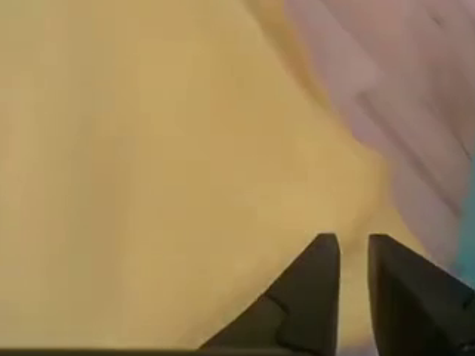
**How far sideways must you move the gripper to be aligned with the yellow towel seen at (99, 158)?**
8.3 cm to the left

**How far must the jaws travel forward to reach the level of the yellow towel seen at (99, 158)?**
about 6.3 cm

